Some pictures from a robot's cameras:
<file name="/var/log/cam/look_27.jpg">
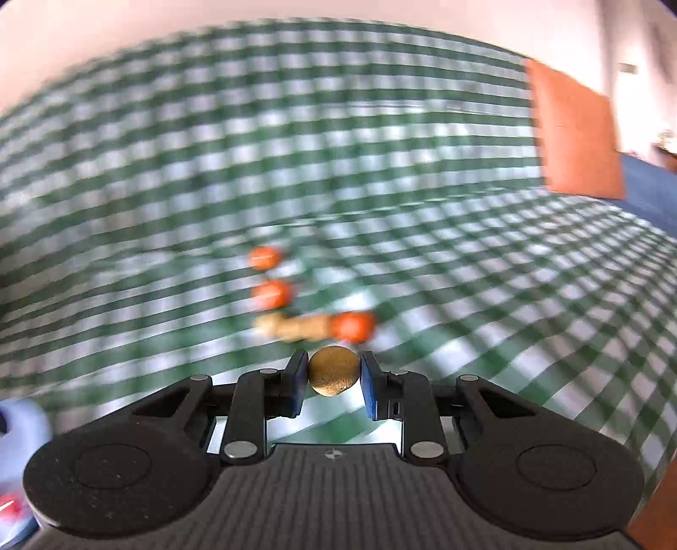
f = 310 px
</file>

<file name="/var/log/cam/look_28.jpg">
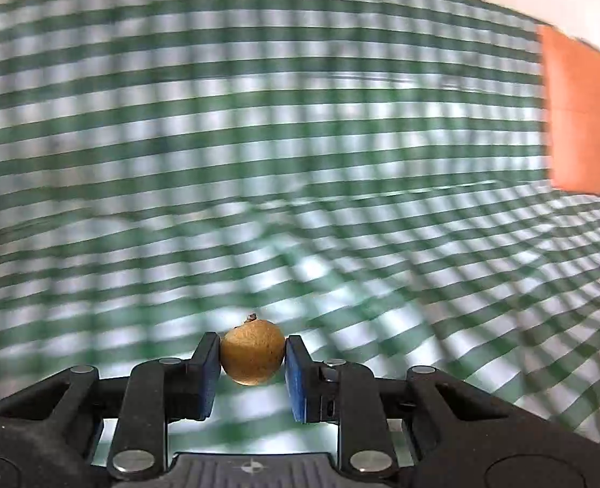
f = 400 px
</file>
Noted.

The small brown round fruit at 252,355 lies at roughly 0.13 m from the camera.
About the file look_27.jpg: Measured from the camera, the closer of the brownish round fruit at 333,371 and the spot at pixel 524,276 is the brownish round fruit at 333,371.
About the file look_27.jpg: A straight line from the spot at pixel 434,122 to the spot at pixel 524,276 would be 0.40 m long.
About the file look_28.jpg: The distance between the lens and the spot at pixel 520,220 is 0.67 m.
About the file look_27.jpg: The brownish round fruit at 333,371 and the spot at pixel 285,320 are 0.22 m apart.
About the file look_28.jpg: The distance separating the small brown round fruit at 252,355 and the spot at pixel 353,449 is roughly 0.07 m.
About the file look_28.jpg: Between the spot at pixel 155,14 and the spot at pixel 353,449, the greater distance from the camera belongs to the spot at pixel 155,14.
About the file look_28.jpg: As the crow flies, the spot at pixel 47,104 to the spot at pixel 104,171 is 0.15 m.
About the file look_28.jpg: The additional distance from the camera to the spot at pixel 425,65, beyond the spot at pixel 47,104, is 0.19 m.
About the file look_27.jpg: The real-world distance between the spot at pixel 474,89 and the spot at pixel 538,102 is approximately 0.26 m.
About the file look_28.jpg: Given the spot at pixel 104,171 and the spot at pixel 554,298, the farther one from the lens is the spot at pixel 104,171.
